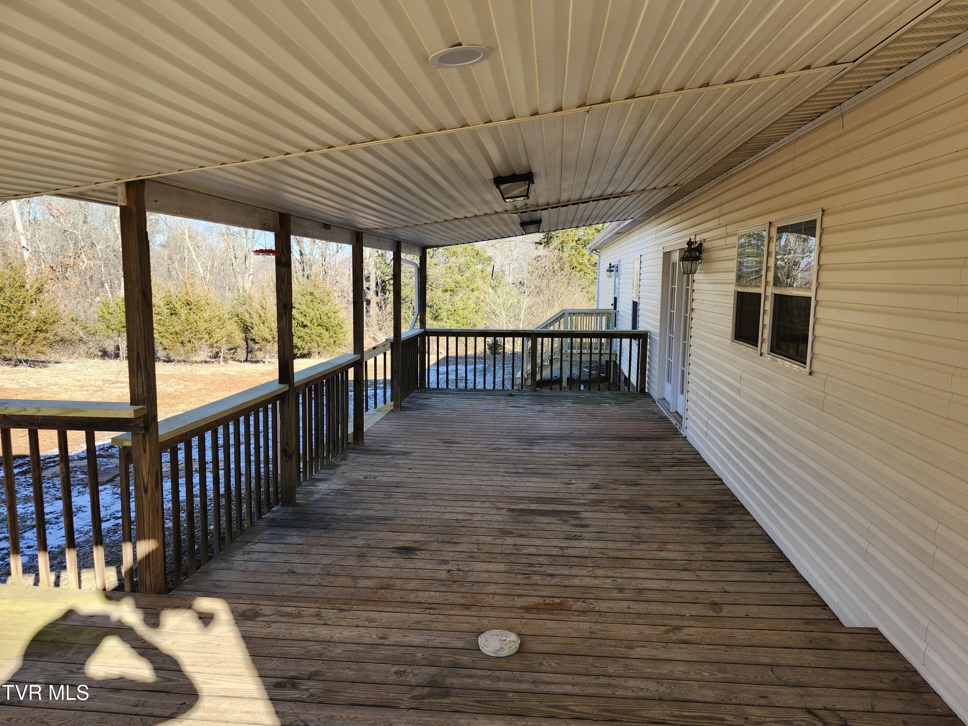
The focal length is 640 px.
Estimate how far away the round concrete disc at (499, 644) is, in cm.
287.3
